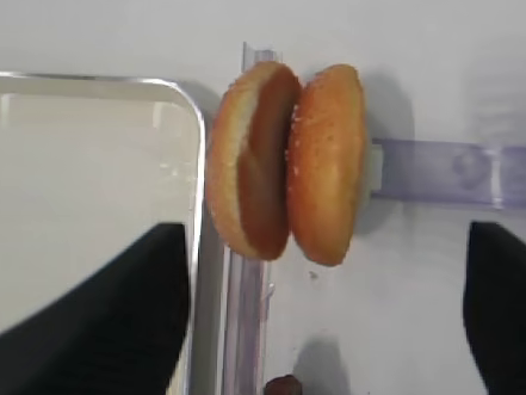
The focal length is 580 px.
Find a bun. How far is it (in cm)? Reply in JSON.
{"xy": [251, 128], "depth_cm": 23.3}
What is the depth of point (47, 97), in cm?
34.3
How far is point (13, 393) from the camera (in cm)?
6.2
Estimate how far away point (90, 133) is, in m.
0.34
